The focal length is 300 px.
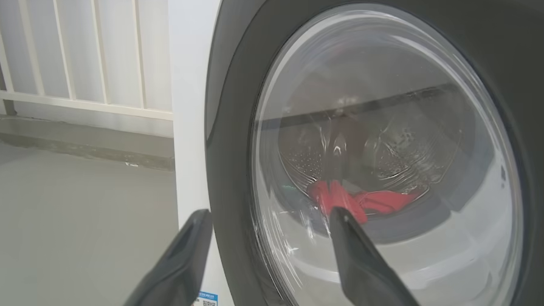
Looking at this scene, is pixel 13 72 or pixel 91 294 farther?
pixel 13 72

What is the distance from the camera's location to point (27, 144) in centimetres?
148.2

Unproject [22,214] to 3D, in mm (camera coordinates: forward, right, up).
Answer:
(1005, -889, -216)

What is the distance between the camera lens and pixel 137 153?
141.0cm

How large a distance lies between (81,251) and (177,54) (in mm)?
746

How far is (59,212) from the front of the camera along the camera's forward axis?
1033 millimetres

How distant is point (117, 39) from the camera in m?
1.357

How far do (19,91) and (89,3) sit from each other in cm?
59.2

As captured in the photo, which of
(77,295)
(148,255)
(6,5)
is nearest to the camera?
(77,295)

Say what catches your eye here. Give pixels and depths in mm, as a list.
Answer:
- grey floor (3, 260): 777 mm
- white railing (76, 104): 1436 mm

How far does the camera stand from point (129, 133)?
5.152 feet

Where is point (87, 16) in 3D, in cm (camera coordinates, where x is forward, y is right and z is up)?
(133.8, -80.3, 59.3)

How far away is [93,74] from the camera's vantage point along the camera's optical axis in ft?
4.657

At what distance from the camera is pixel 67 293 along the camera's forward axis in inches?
27.38

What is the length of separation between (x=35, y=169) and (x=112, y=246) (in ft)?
2.652

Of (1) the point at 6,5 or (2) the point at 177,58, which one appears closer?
(2) the point at 177,58

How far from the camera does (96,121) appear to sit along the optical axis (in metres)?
1.545

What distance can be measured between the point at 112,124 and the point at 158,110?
31.8 cm
